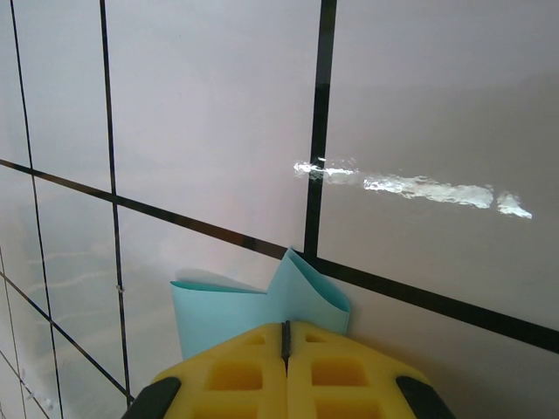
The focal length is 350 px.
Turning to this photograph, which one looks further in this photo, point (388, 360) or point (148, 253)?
point (148, 253)

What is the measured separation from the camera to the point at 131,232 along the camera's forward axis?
0.142 meters

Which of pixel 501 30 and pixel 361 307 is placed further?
pixel 361 307

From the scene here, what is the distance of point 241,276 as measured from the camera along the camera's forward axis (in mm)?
104

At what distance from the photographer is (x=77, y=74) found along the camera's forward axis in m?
0.150

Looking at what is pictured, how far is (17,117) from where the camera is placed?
0.677ft

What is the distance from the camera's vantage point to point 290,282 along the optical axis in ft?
0.300

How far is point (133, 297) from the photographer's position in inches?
5.90

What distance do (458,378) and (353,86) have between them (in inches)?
2.51

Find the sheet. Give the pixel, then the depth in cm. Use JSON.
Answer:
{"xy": [218, 314], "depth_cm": 11.0}

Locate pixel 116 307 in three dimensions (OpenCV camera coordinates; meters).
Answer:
(-0.077, 0.045, 0.162)

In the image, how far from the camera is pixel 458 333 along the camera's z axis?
0.222ft

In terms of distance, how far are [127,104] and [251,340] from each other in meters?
0.100

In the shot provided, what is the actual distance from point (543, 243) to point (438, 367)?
0.107 ft

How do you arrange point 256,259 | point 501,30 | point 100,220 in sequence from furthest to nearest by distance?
1. point 100,220
2. point 256,259
3. point 501,30

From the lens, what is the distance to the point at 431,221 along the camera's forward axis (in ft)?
0.221

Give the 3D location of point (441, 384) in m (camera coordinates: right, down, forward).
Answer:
(0.034, 0.036, 0.071)

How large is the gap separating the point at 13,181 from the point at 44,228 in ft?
0.176
